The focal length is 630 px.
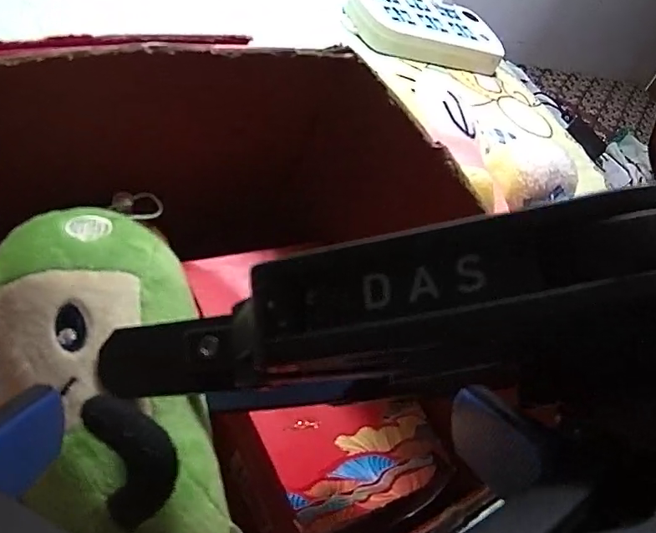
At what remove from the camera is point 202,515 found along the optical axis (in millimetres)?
153

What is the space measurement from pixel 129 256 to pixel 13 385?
5.1cm

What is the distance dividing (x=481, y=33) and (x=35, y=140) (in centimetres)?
54.5

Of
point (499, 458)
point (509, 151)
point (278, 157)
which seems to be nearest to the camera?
point (499, 458)

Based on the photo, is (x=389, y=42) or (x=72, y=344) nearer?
(x=72, y=344)

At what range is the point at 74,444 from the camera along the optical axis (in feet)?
0.477

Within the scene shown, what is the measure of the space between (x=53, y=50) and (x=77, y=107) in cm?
2.6

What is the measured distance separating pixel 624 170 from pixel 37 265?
0.958 metres

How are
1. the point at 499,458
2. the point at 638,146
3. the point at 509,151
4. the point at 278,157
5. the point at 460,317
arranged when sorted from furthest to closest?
the point at 638,146 → the point at 509,151 → the point at 278,157 → the point at 499,458 → the point at 460,317

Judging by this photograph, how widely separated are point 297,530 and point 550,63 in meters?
1.117

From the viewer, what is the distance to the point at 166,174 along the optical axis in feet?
0.858

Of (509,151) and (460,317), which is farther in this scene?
(509,151)

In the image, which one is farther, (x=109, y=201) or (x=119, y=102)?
(x=109, y=201)

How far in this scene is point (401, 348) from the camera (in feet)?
0.325

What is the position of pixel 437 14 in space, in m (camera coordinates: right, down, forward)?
(0.120, -0.264, 0.616)

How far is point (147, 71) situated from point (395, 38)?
0.397 m

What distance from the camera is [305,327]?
103 millimetres

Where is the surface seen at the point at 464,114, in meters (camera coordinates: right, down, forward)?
(0.089, -0.097, 0.387)

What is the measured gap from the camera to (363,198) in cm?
28.2

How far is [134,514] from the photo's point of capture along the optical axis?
0.141 m

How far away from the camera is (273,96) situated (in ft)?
0.866

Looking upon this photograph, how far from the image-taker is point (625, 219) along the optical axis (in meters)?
0.086

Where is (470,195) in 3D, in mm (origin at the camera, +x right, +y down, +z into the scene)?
(55, -27, 234)
